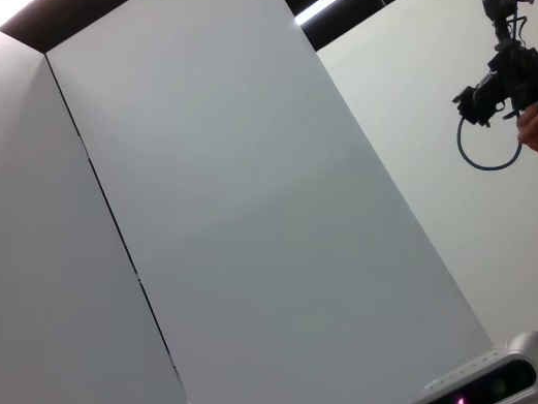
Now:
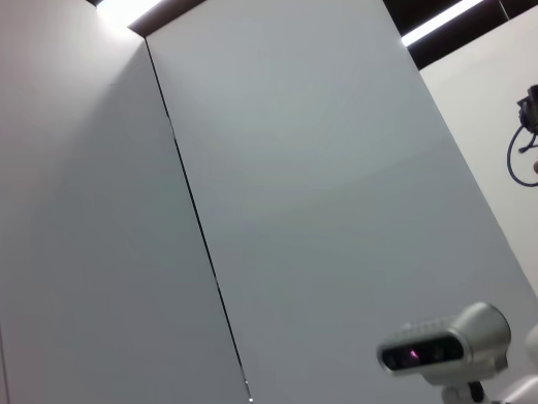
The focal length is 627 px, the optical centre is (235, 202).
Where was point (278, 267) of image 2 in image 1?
[213, 286]
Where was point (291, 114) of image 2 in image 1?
[211, 128]
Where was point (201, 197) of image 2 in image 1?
[125, 220]
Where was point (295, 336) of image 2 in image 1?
[237, 354]
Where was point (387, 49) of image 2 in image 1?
[301, 59]
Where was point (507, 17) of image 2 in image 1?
[383, 2]
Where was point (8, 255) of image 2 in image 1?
out of view
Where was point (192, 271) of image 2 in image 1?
[125, 300]
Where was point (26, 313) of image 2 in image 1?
out of view
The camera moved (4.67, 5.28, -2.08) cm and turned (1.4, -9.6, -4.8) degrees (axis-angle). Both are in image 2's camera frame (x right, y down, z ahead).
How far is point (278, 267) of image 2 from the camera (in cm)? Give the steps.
Same point in image 1: (213, 286)
Lens distortion: small
Without the rotation = (213, 286) rotated by (-1.4, 9.6, 4.8) degrees = (311, 305)
Shift in y = 305 − 267 = 38 px
Pixels from centre = 305 − 202 = 103 px
Depth = (focal length × move down − pixels from centre × move ahead) ÷ shift = (627 × 5.28 − 103 × (-2.08)) ÷ 38 = (3310.56 − (-214.24)) ÷ 38 = 3524.8 ÷ 38 = 92.8 cm
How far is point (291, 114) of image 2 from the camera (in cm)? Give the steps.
Same point in image 1: (211, 128)
Lens distortion: small
Without the rotation = (211, 128) rotated by (-1.4, 9.6, 4.8) degrees = (322, 146)
Shift in y = 146 − 114 = 32 px
Pixels from centre = 146 − 202 = -56 px
Depth = (focal length × move down − pixels from centre × move ahead) ÷ shift = (627 × 5.28 − (-56) × (-2.08)) ÷ 32 = (3310.56 − 116.48) ÷ 32 = 3194.08 ÷ 32 = 99.8 cm
